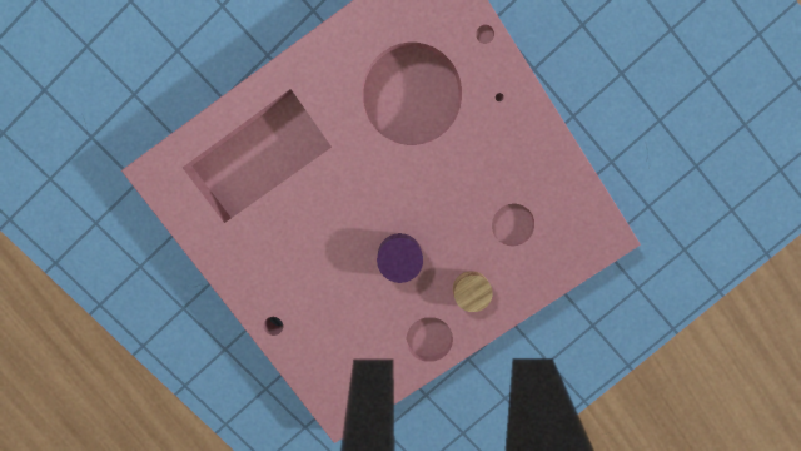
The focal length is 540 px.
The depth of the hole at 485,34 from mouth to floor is 0.4 cm.
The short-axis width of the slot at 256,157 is 3.4 cm.
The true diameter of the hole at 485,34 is 0.9 cm.
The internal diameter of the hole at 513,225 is 2.2 cm.
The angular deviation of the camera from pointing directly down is 10°.
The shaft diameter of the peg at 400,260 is 2.3 cm.
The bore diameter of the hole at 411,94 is 4.9 cm.
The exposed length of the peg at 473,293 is 0.9 cm.
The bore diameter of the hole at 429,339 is 2.5 cm.
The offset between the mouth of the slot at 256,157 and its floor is 1.3 cm.
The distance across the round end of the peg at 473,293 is 1.9 cm.
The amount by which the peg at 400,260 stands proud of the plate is 1.2 cm.
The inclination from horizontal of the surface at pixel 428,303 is 0°.
